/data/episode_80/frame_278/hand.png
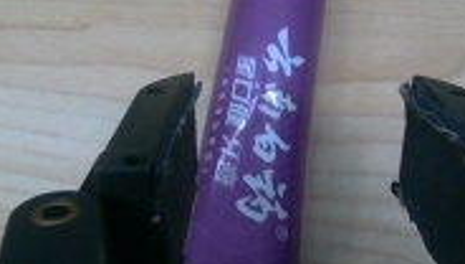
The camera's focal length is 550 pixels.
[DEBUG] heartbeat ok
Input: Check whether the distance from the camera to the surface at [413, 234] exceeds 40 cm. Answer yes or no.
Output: No
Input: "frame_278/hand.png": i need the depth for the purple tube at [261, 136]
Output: The purple tube at [261, 136] lies at roughly 14.0 cm from the camera.
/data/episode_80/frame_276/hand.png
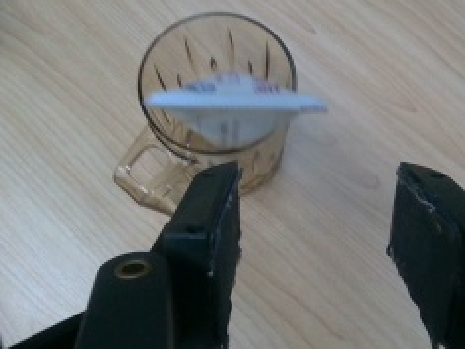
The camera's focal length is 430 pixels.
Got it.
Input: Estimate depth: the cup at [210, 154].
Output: The cup at [210, 154] sits 20.1 cm from the camera.
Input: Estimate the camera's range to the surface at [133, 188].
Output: The distance from the camera to the surface at [133, 188] comes out to 21.6 cm.
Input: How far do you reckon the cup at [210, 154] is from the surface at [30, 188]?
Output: Straight-line distance, the cup at [210, 154] to the surface at [30, 188]: 16.6 cm.
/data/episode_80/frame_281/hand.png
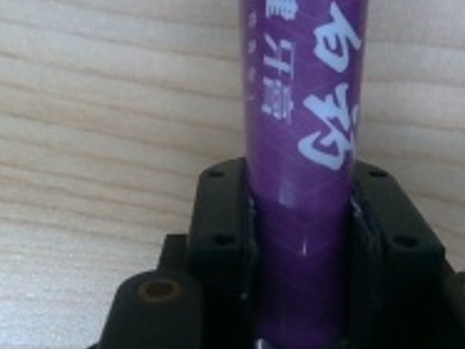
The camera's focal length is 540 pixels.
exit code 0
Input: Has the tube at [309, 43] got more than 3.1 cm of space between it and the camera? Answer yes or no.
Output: Yes
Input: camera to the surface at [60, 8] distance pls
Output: The distance between the lens and the surface at [60, 8] is 13.5 cm.
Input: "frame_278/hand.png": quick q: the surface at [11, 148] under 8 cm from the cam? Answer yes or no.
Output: No
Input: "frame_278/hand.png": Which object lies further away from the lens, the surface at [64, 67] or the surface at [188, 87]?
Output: Measured from the camera, the farther of the surface at [64, 67] and the surface at [188, 87] is the surface at [64, 67].
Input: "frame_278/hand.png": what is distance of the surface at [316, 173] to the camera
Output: The estimated depth of the surface at [316, 173] from the camera is 16.3 cm.
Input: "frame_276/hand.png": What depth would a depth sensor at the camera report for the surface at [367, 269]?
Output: The image puts the surface at [367, 269] at a depth of 27.6 cm.
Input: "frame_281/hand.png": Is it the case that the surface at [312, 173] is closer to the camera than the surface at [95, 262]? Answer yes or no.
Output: Yes
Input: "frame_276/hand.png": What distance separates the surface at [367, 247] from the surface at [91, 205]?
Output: Measured in 3D, the distance from the surface at [367, 247] to the surface at [91, 205] is 18.9 cm.
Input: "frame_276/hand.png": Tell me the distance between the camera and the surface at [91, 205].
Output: From the look of it, the surface at [91, 205] is 30.1 cm from the camera.
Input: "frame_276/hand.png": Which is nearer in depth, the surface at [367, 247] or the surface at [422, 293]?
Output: The surface at [367, 247] and the surface at [422, 293] differ in depth, and the closer of them is the surface at [422, 293].
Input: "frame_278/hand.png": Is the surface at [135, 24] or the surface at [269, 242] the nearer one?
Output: Of the surface at [135, 24] and the surface at [269, 242], nearest the camera position is the surface at [269, 242].
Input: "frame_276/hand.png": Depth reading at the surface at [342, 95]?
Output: The range from the camera to the surface at [342, 95] is 31.4 cm.
